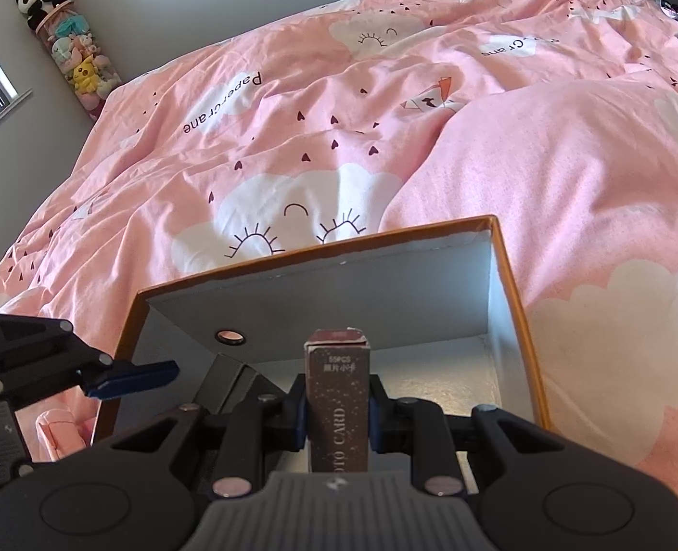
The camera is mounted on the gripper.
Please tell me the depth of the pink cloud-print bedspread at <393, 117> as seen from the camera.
38.9 centimetres
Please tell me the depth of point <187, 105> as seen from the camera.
58.9 centimetres
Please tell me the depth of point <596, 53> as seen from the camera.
41.4 centimetres
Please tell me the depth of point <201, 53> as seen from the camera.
87.4 centimetres
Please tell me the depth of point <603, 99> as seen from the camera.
24.2 centimetres
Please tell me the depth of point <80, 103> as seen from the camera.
151.2 centimetres
